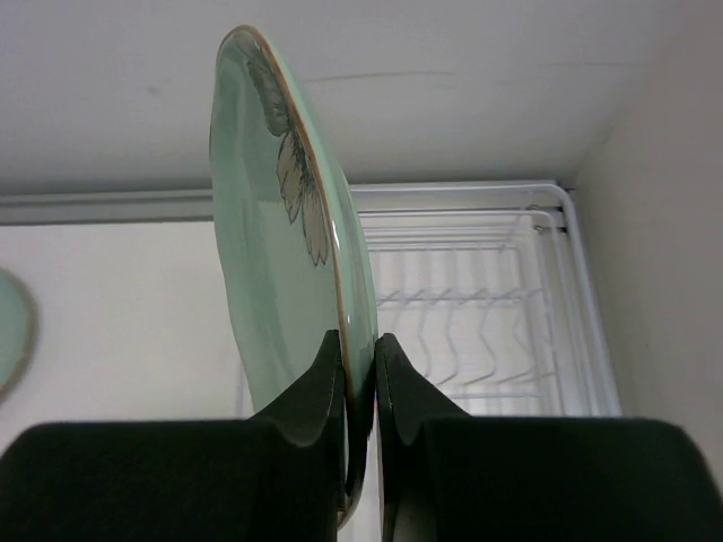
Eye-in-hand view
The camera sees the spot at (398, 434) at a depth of 2.7 inches.
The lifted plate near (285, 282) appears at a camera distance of 8.4 inches.
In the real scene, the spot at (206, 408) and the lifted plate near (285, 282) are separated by 12.6 inches, point to point.
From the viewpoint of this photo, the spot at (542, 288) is 20.1 inches away.
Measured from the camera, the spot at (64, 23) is 14.6 inches away.
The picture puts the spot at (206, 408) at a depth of 18.5 inches.
